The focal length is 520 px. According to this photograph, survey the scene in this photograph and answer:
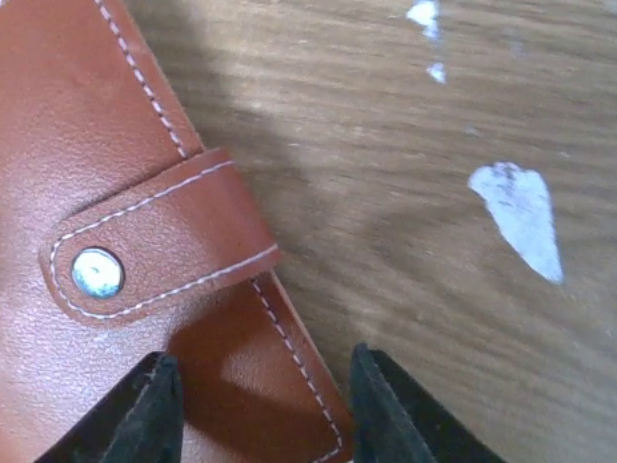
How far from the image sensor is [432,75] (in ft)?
0.290

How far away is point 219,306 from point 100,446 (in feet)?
0.108

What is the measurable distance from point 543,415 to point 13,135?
0.107 m

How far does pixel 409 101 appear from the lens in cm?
9.0

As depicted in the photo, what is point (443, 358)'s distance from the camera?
0.099 metres

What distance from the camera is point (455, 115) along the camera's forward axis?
0.292 feet

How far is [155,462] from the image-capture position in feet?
0.278

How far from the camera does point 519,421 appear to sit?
9.9 centimetres

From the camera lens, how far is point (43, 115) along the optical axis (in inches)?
3.38

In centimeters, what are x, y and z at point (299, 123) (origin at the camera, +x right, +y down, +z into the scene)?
(-0.2, -2.0, 9.4)

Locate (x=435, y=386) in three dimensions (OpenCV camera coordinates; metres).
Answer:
(0.023, 0.029, 0.100)

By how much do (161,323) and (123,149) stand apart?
1.24 inches

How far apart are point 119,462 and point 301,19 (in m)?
0.074

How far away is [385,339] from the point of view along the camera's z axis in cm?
10.0

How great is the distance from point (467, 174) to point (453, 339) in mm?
30

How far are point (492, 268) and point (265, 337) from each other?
0.135ft

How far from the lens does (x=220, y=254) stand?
85 millimetres

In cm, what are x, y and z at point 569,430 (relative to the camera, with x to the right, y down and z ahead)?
(4.6, 3.5, 9.8)
